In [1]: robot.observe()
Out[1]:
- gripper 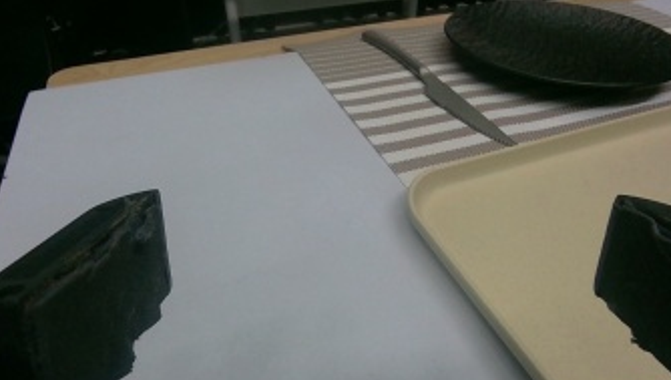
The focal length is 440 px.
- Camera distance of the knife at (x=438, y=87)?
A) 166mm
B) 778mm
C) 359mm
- C
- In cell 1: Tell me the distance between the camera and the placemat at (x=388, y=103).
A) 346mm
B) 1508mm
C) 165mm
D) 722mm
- A
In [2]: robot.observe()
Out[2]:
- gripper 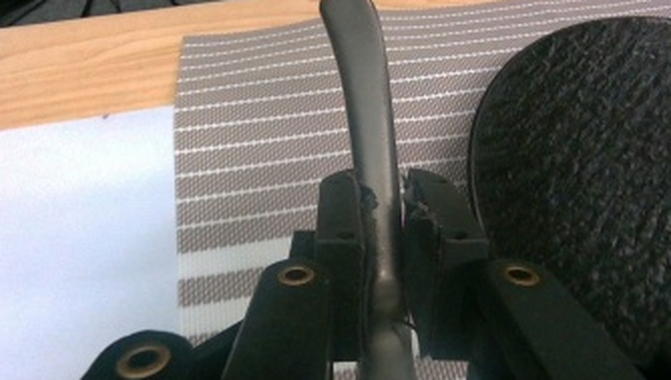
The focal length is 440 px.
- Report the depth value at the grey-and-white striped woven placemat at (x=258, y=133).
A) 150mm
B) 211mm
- B
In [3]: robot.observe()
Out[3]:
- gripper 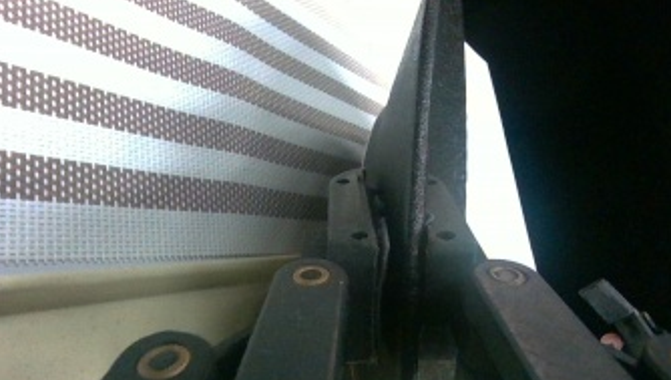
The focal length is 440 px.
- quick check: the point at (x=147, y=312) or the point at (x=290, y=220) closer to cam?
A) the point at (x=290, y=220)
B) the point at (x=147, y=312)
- B
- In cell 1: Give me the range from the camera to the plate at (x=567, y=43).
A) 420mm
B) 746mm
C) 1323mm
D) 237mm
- A
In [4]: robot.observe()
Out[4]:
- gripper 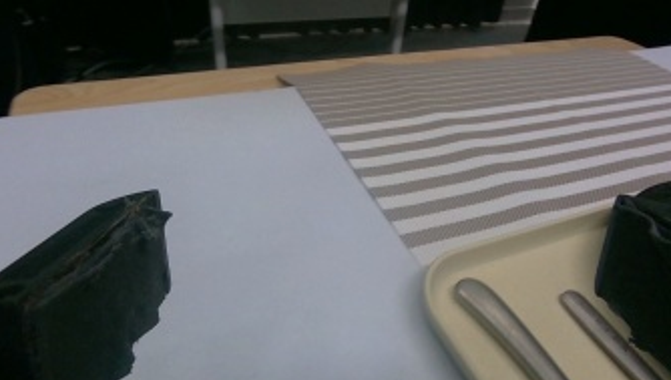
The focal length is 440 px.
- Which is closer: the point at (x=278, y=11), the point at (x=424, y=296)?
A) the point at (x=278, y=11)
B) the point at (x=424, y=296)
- B
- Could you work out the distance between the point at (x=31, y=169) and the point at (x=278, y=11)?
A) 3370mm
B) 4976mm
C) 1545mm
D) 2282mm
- C
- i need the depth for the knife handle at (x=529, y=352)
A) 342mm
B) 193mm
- B
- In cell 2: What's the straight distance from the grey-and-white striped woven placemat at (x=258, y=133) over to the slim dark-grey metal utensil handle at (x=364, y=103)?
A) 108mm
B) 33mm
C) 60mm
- A
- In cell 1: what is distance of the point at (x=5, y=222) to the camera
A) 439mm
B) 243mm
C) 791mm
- B
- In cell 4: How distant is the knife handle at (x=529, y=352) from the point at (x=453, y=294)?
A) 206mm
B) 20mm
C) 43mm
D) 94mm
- C
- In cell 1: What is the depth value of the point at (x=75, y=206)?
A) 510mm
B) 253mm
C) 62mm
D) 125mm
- B
